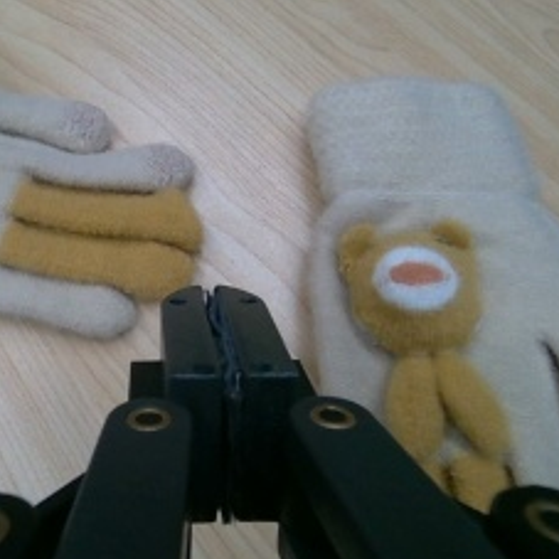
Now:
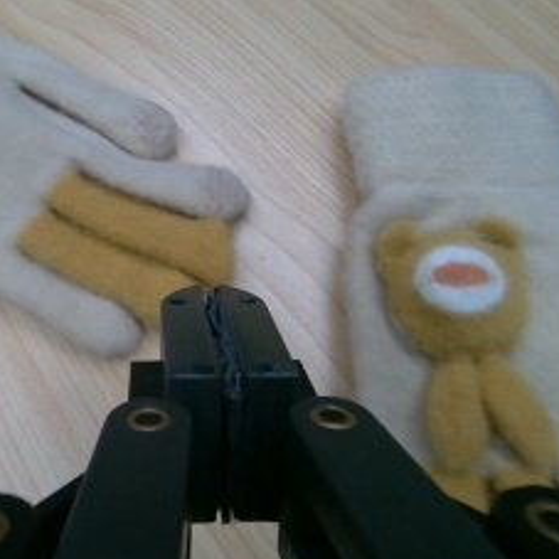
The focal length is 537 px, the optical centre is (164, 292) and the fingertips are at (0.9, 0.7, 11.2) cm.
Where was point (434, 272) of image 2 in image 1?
[391, 271]
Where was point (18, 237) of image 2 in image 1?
out of view
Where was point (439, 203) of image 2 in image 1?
[398, 206]
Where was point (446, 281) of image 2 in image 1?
[402, 280]
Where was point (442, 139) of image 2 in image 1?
[399, 146]
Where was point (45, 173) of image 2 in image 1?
[2, 188]
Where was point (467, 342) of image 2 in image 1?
[423, 337]
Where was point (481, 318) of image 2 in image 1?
[436, 315]
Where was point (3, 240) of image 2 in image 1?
out of view
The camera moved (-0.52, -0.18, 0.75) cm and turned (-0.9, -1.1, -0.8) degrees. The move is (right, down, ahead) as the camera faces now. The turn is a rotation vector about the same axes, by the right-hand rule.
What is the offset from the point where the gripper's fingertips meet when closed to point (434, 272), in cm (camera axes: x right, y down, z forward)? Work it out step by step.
Match in image 1: (391, 271)
Lens distortion: small
Without the rotation = (391, 271) rotated by (0.9, 1.1, 0.8) degrees = (404, 266)
Parallax in x = 404 - 434 = -30 px
Pixels from centre = 404 - 164 = 240 px
Depth = (focal length · move right - pixels from centre · move ahead) / parallax = (537 · (-0.52) - 240 · 0.75) / (-30) = (-279.24 - 180) / (-30) = -459.24 / (-30) = 15.3 cm
Right of the camera = (x - centre x) · depth / focal length = (434 - 164) · 15.3 / 537 = 7.7 cm
Down from the camera = (y - centre y) · depth / focal length = (272 - 292) · 15.3 / 537 = -0.6 cm
From the fingertips = (right, down, depth) - fingertips = (7.7, -0.6, 15.3) - (0.9, 0.7, 11.2) = (6.8, -1.3, 4.1) cm
Between the fingers? no
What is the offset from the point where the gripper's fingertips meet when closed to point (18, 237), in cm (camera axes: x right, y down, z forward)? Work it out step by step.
Match in image 1: out of view, so can't triangulate
Depth by eye ≈ 17.6 cm
Right of the camera = (x - centre x) · depth / focal length = (18 - 164) · 17.6 / 537 = -4.8 cm
Down from the camera = (y - centre y) · depth / focal length = (237 - 292) · 17.6 / 537 = -1.8 cm
From the fingertips = (right, down, depth) - fingertips = (-4.8, -1.8, 17.6) - (0.9, 0.7, 11.2) = (-5.7, -2.5, 6.4) cm
Between the fingers? no
